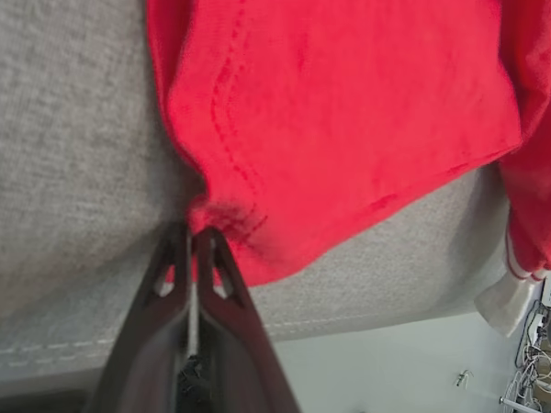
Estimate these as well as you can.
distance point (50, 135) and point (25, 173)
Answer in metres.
0.007 metres
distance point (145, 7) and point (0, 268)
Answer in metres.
0.048 metres
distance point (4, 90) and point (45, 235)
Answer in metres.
0.025 metres
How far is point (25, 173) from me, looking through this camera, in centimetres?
6.3 centimetres
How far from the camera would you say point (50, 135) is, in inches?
2.5 inches
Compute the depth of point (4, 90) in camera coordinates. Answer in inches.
2.2 inches
